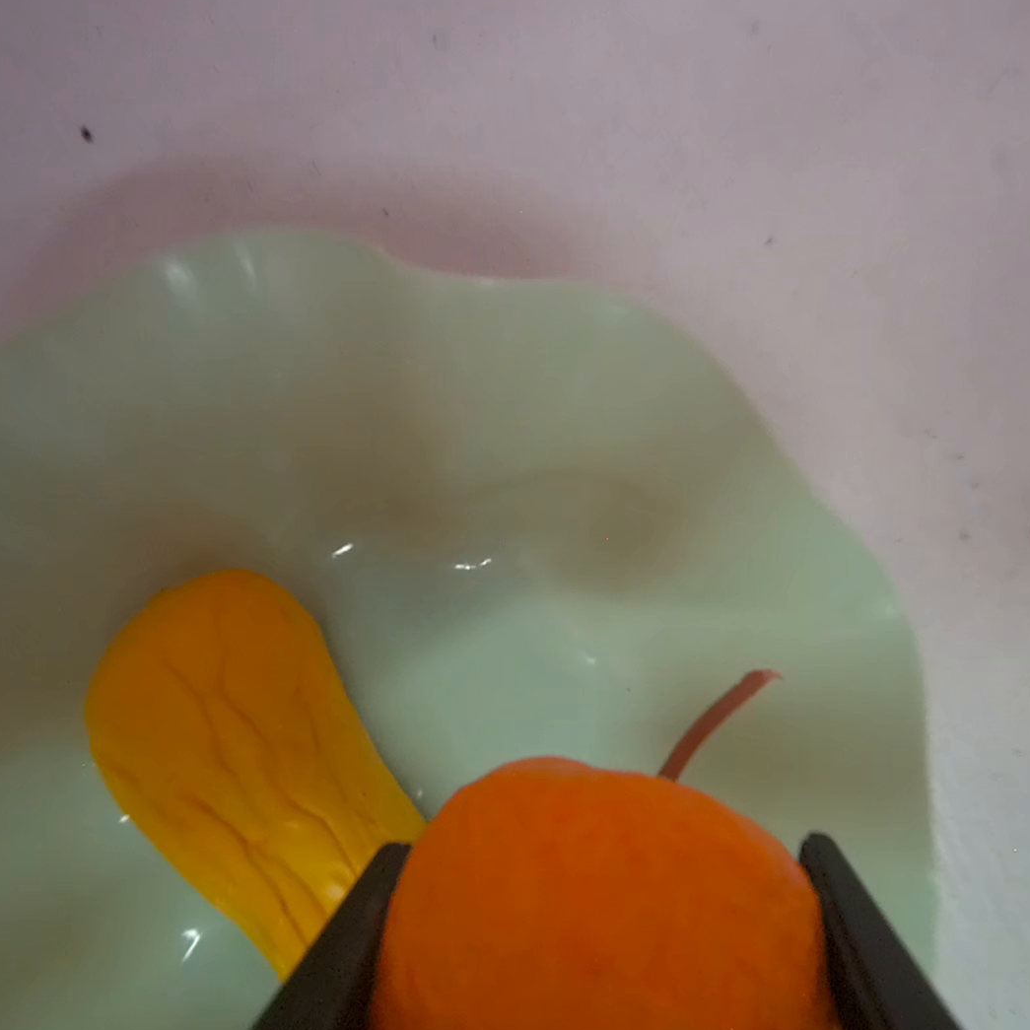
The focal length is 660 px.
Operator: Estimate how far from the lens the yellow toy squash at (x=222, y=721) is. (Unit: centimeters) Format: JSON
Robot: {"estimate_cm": 13.5}
